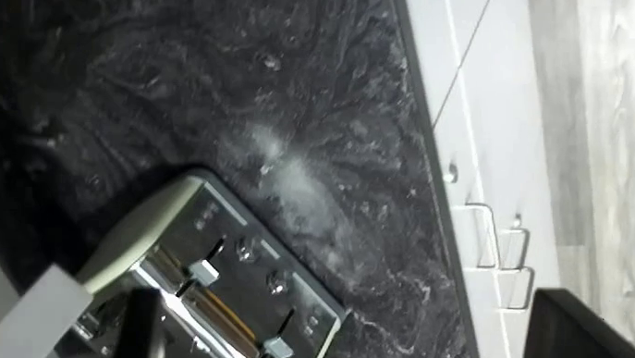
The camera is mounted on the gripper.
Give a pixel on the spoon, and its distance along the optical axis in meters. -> There isn't a spoon in this view.
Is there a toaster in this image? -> yes
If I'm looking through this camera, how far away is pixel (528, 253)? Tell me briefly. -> I'd say 0.758 meters.
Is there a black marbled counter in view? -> yes
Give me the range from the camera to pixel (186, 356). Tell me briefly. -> 0.752 meters.
